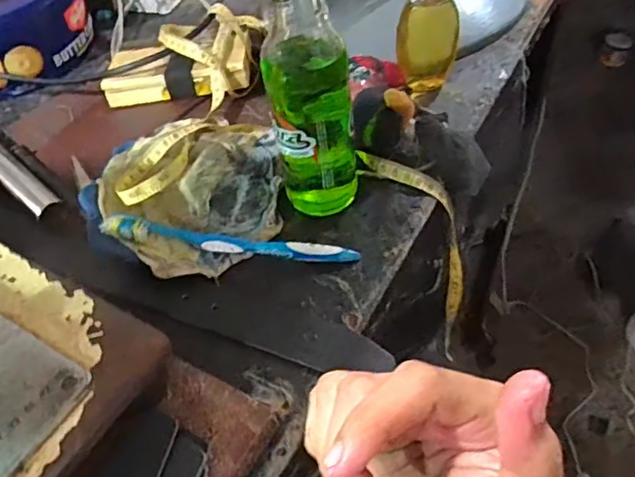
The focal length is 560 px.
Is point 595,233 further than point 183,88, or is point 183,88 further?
point 595,233

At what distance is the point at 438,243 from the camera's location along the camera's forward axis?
1.451ft

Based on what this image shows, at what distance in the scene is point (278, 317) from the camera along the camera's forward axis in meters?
0.369

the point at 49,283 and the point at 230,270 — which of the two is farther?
the point at 230,270

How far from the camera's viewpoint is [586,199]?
4.008 feet

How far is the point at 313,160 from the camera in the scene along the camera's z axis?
0.374 m

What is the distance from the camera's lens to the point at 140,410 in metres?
0.299

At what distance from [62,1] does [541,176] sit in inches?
40.93

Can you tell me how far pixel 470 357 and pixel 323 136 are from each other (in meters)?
0.896

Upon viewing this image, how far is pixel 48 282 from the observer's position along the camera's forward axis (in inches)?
13.70

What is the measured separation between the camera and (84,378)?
29.0cm

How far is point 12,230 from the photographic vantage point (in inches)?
16.52

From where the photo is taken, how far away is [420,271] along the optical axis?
436 mm

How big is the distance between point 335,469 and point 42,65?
0.523 meters

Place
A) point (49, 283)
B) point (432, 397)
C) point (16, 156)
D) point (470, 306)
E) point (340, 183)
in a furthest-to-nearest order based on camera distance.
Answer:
1. point (470, 306)
2. point (16, 156)
3. point (340, 183)
4. point (49, 283)
5. point (432, 397)

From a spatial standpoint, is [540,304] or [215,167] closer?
[215,167]

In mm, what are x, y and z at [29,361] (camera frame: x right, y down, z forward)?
(-157, 67, 301)

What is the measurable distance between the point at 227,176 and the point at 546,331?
946mm

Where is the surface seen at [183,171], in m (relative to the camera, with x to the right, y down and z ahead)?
(-0.100, -0.050, 0.415)

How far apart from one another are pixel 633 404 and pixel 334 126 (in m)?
0.968

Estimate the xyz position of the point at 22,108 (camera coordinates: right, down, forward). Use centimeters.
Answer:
(-29.5, -12.9, 54.6)

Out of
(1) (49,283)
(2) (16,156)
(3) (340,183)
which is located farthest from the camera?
(2) (16,156)

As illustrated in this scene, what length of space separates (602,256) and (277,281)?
3.358 feet
